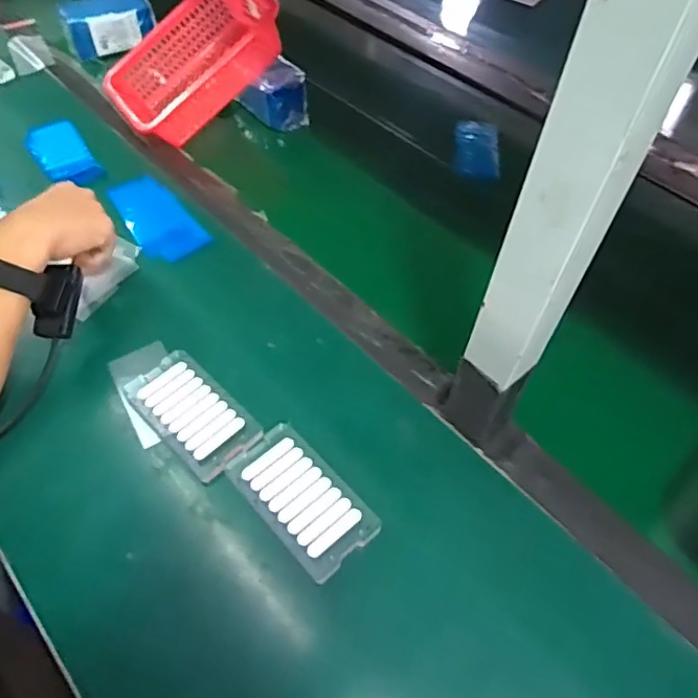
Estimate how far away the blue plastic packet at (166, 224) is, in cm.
69.5
